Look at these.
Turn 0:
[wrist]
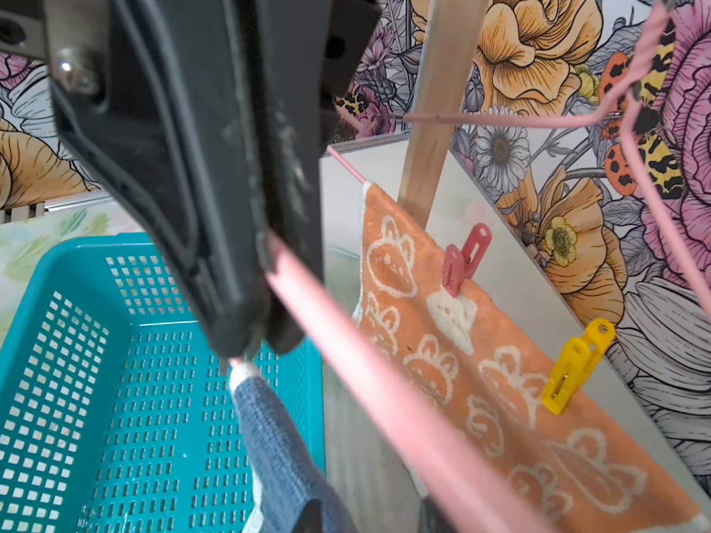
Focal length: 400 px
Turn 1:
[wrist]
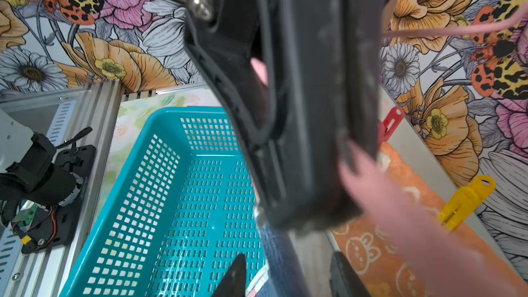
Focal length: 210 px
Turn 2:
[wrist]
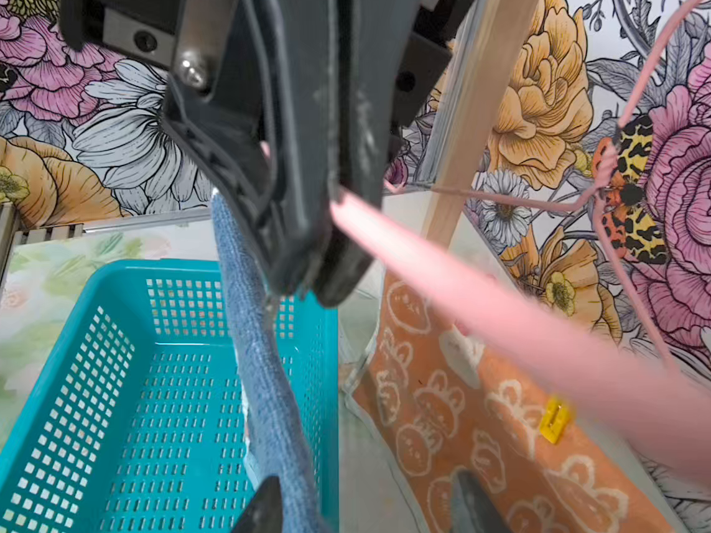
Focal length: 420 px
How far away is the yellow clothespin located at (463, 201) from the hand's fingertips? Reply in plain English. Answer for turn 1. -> Straight-line range from the fingertips to the yellow clothespin located at (463, 201): 130 mm.
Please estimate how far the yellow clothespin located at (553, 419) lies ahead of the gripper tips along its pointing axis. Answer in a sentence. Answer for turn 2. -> Measured along the approach axis, the fingertips are short of the yellow clothespin located at (553, 419) by 128 mm.
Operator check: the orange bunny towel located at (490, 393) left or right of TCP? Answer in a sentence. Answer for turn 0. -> In the photo, the orange bunny towel located at (490, 393) is found to the right of the gripper.
